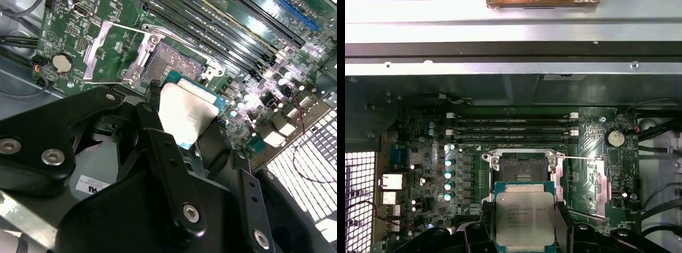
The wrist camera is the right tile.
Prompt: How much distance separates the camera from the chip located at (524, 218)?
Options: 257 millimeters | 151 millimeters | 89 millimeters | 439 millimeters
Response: 151 millimeters

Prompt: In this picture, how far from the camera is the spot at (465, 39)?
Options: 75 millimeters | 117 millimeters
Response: 117 millimeters

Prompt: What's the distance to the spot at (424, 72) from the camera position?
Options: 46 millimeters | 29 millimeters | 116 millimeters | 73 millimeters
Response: 116 millimeters

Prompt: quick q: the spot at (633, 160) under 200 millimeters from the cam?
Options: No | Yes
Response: No

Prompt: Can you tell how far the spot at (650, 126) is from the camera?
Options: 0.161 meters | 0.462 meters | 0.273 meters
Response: 0.273 meters

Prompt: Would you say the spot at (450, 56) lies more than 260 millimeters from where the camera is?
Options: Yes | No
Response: No

